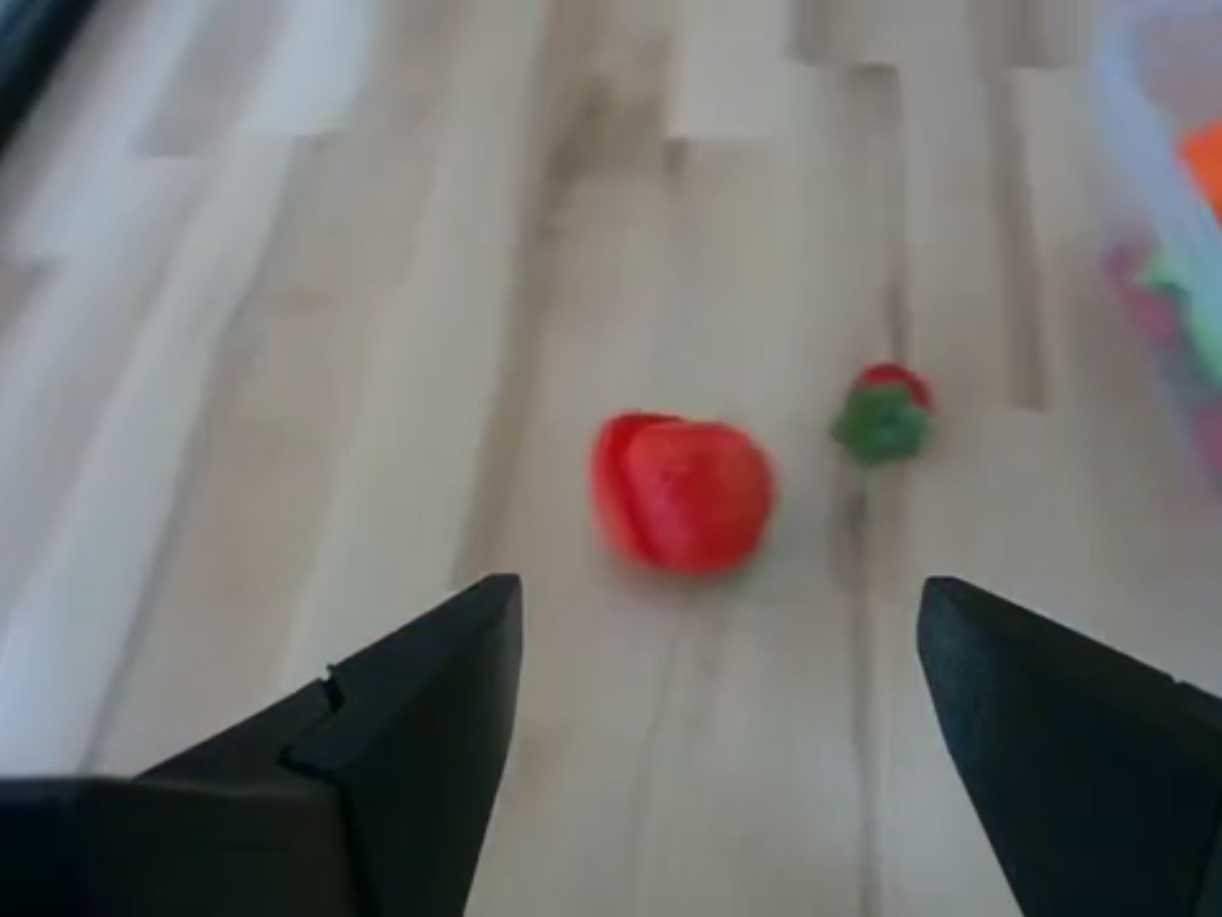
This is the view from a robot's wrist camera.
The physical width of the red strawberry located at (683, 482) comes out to 0.049 m.
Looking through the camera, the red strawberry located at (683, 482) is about 0.210 m away.
